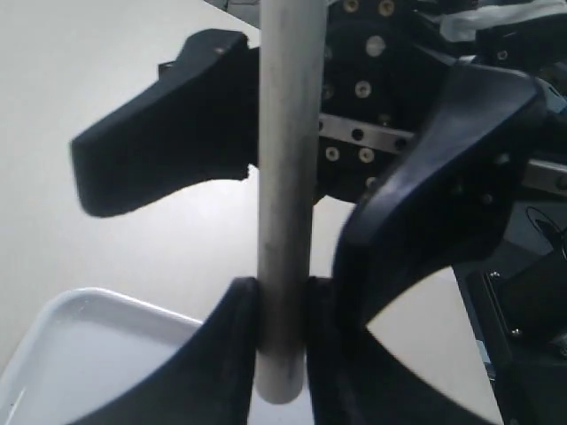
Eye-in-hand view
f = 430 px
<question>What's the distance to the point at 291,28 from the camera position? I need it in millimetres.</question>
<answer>86</answer>
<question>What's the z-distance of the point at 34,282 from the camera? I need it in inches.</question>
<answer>11</answer>
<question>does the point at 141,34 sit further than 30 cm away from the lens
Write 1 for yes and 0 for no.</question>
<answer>1</answer>
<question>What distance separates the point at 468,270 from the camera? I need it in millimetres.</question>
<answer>518</answer>
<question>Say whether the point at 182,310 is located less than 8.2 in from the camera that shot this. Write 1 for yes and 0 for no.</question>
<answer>0</answer>
